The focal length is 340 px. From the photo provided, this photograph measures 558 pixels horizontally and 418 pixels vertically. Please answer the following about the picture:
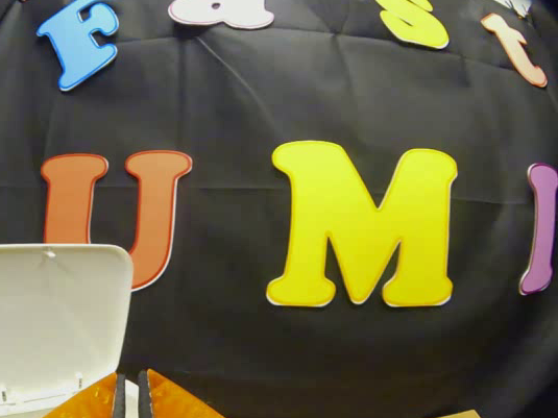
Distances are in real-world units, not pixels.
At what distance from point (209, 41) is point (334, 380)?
0.78m

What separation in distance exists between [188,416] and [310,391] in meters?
0.54

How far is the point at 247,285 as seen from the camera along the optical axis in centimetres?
54.4

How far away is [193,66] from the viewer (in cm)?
59.8

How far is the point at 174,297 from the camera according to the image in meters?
0.53

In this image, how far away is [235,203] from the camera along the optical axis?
1.822ft

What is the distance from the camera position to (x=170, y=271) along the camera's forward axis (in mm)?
538

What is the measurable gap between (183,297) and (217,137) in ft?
1.07

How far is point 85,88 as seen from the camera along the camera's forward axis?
1.914 feet

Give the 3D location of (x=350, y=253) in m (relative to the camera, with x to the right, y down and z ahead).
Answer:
(0.125, 0.080, 0.554)

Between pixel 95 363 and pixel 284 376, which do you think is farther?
pixel 284 376

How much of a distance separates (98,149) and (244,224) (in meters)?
0.32

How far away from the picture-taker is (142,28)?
1.998 feet

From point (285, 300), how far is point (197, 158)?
31.2 cm

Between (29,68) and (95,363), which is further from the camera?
(29,68)

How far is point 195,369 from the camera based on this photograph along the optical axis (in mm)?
526

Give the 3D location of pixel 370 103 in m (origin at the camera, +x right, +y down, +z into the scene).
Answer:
(0.189, -0.218, 0.589)

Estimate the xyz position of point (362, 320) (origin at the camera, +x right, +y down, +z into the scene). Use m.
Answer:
(0.161, 0.208, 0.551)

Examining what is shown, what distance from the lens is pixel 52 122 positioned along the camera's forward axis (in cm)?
56.7

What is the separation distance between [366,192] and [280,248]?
186 mm

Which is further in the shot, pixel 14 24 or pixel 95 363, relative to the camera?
pixel 14 24
